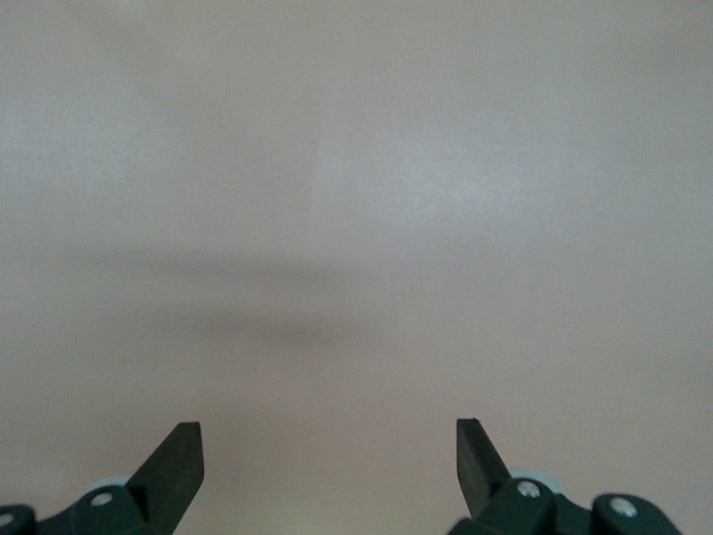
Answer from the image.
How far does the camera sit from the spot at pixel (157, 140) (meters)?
Approximately 0.605 meters.
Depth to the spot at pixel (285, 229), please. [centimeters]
That's 61.4 centimeters.
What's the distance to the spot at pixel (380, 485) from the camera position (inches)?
I'd say 25.9 inches.
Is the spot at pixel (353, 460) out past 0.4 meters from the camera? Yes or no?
Yes
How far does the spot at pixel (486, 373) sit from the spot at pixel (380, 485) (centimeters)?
Best guess: 23.7 centimeters.
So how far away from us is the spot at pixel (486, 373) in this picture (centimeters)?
Maybe 62.8 centimeters.
